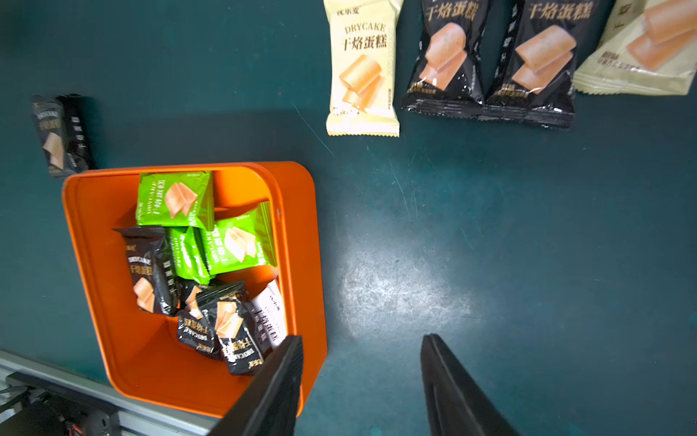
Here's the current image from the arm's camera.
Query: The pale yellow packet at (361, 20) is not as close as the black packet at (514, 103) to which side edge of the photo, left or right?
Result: Right
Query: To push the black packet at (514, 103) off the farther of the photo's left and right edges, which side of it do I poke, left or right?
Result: Right
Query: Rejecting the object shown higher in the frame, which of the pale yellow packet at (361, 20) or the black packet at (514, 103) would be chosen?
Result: The black packet
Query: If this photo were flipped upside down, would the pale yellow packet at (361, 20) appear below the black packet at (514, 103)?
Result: Yes
